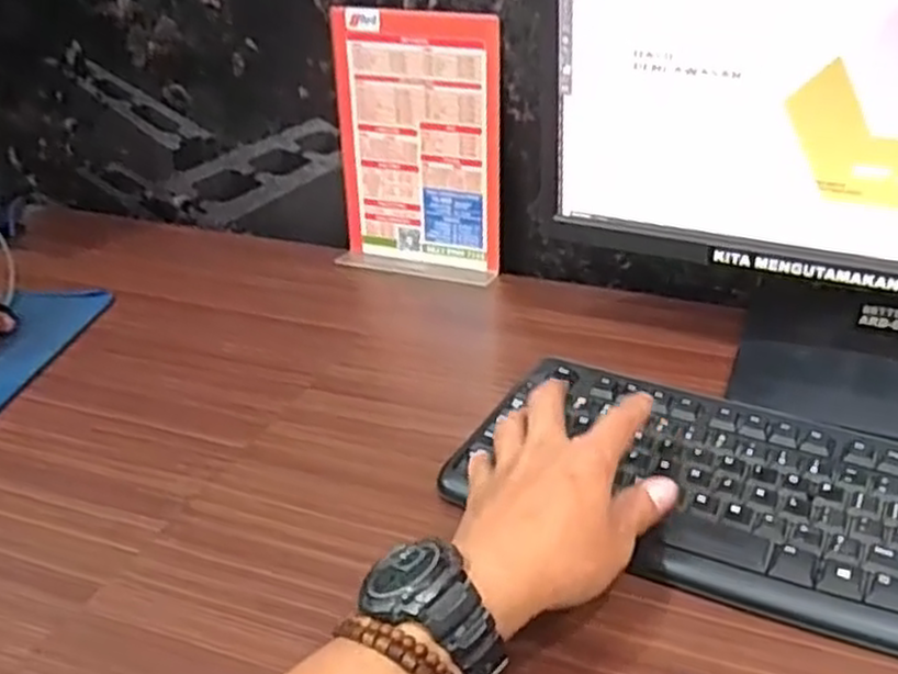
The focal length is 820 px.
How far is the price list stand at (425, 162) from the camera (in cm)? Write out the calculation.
Edge pixels: (413, 10), (413, 275)
Actual size ≈ 22.8 cm
Size in the image = 275 − 10 = 265 px
Depth = focal length × actual size / size in the image = 820 × 22.8 / 265 = 70.6 cm
